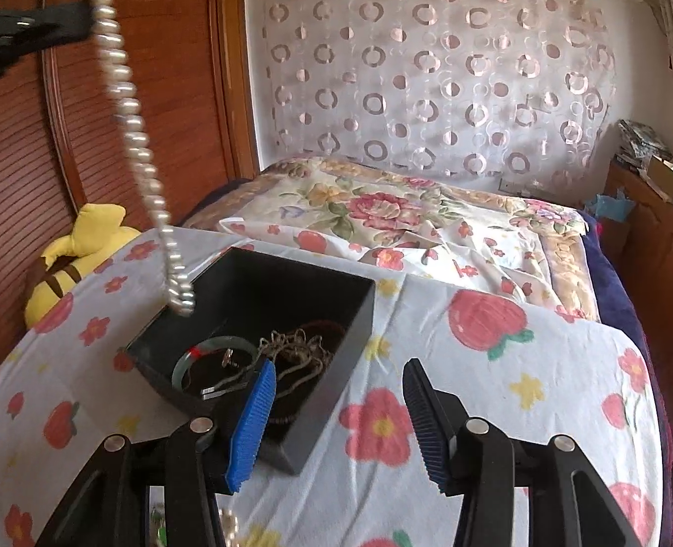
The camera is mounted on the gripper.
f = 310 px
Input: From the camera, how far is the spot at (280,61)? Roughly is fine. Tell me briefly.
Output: 1.7 m from the camera.
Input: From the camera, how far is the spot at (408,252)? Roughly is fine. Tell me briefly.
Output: 0.6 m from the camera.
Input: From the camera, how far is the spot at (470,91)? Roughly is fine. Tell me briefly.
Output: 1.5 m from the camera.
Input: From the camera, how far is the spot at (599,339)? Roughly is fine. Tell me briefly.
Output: 0.2 m from the camera.
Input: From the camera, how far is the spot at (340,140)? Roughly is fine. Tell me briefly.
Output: 1.9 m from the camera.
